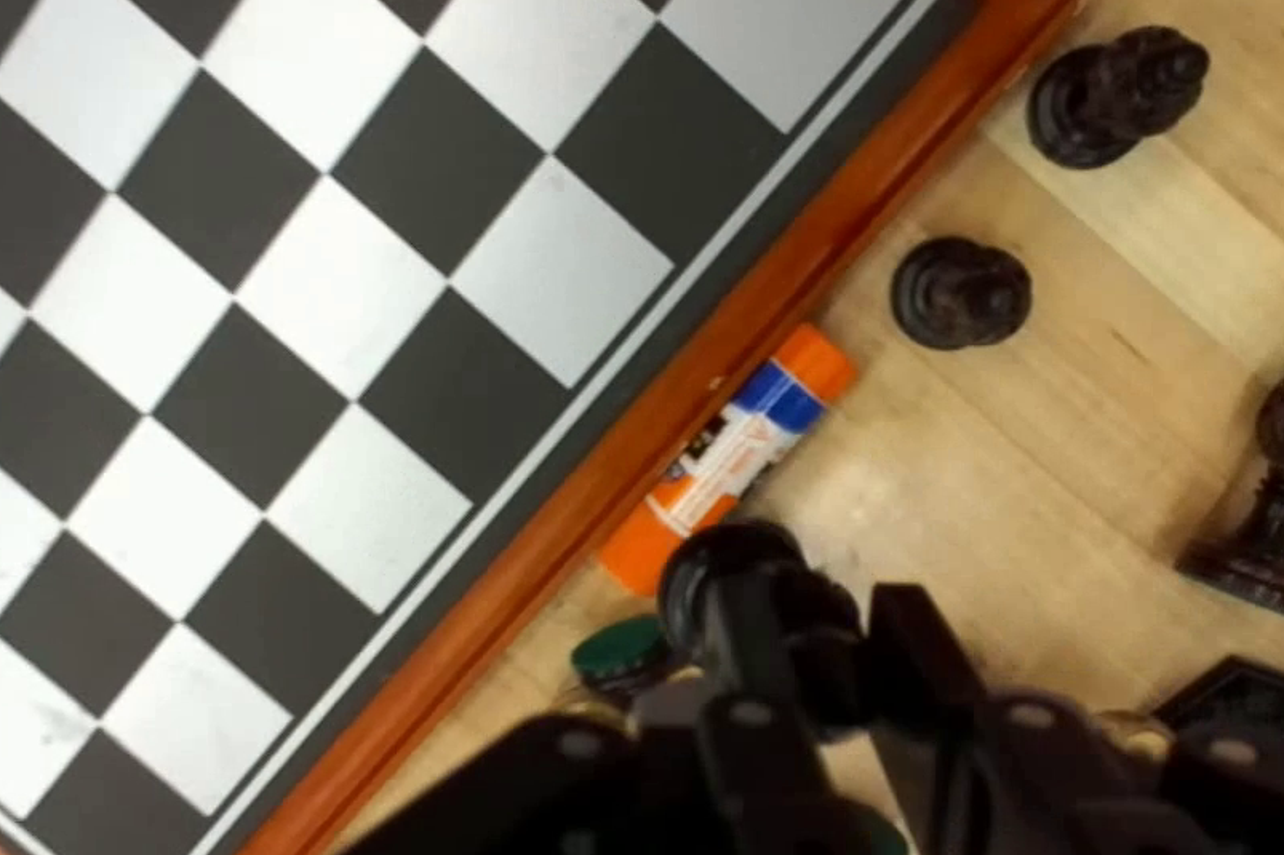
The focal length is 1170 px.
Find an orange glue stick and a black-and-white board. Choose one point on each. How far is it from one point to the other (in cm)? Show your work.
Orange glue stick: at (736, 459), depth ≈ 29.3 cm
Black-and-white board: at (138, 347), depth ≈ 30.4 cm
Gap in the image plane ≈ 15.7 cm
Depth gap = 30.4 - 29.3 = 1.1 cm
Straight-line distance = √(gap in the image plane² + depth gap²) = √(15.7² + 1.1²) = 15.7 cm
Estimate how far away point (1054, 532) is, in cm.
30.8
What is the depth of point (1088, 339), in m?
0.30
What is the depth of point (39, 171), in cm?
29.7
